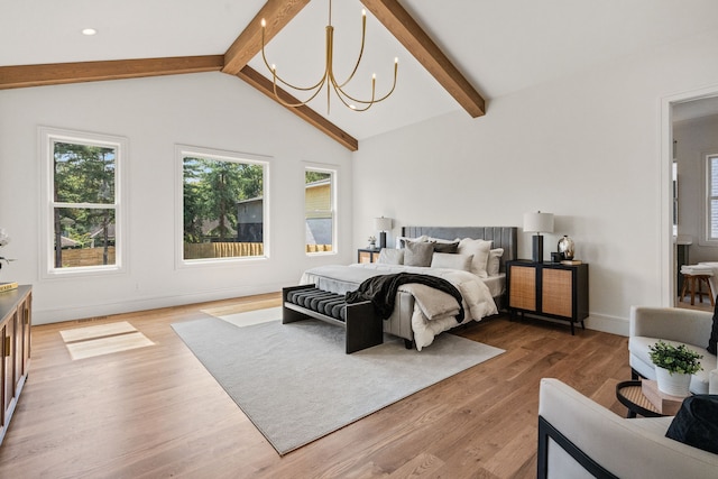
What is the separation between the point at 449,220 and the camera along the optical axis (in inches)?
229

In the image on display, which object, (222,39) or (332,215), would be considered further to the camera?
(332,215)

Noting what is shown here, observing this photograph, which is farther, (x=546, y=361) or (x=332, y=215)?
(x=332, y=215)

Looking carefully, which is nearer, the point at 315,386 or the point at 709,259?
the point at 315,386

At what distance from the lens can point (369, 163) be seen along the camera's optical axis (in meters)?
7.24

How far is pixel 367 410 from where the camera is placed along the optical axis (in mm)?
2404

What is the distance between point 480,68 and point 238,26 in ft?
10.3

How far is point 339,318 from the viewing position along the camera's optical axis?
3.63 meters

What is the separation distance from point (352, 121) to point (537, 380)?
212 inches

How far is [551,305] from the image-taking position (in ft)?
13.9

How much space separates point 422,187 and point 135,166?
14.2 ft

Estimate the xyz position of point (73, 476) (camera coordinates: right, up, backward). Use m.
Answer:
(-1.38, -1.14, -1.77)

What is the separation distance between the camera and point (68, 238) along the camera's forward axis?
474 centimetres

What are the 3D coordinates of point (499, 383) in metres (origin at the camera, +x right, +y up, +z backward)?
(1.08, -1.10, -2.81)

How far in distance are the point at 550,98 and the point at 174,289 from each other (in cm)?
582

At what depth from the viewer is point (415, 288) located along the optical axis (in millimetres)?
3508

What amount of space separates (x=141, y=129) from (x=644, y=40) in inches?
241

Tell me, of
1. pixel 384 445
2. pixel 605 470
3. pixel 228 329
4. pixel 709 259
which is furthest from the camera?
pixel 709 259

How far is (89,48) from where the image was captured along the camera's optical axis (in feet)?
13.4

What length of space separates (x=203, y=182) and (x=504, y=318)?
16.3 feet

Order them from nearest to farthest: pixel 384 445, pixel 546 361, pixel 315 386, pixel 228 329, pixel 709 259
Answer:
pixel 384 445, pixel 315 386, pixel 546 361, pixel 228 329, pixel 709 259

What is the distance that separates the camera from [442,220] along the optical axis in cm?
591

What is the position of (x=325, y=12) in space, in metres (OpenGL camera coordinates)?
(-0.41, 2.79, -4.50)
